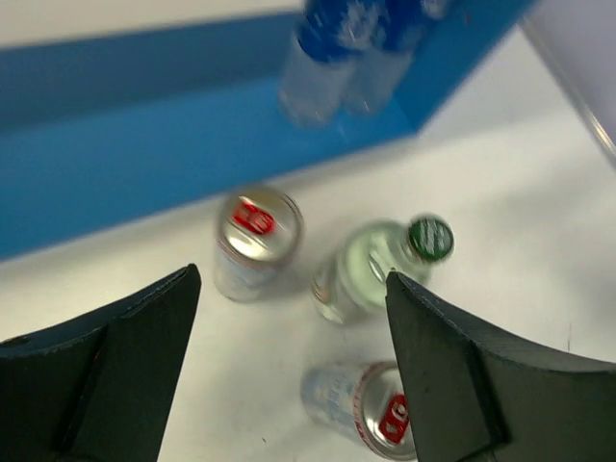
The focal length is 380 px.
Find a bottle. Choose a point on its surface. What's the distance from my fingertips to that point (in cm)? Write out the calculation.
Where the fingertips would meet: pixel (291, 278), depth ≈ 14.9 cm
Bottle: pixel (334, 31), depth ≈ 27.9 cm
Forward = object depth − fingertip depth = 27.9 − 14.9 = 13.0 cm
Right of the fingertips ≈ 2.7 cm
Down from the fingertips ≈ -16.8 cm
Distance = √(forward² + right² + down²) = √(13.0² + 2.7² + (-16.8)²) = 21.4 cm
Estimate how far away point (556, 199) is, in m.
0.474
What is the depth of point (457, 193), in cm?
43.7
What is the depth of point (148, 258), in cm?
33.0
